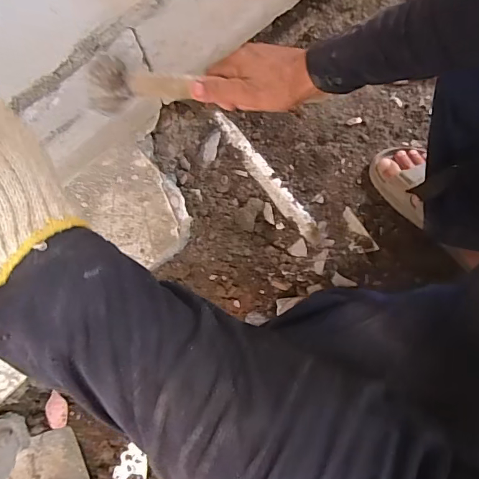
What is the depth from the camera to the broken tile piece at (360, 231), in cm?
71.1
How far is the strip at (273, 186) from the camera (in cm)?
72.4
